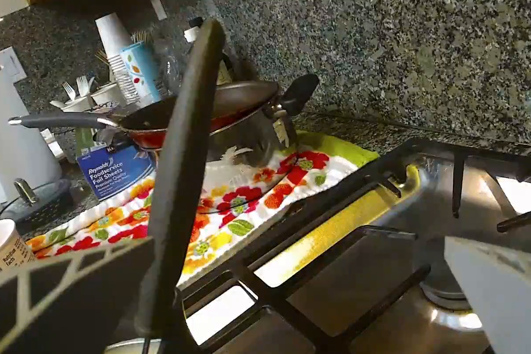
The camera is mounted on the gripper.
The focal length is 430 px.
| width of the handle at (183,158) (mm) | 18 |
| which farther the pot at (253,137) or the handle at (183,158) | pot |
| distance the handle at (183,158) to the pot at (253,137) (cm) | 35.9 |
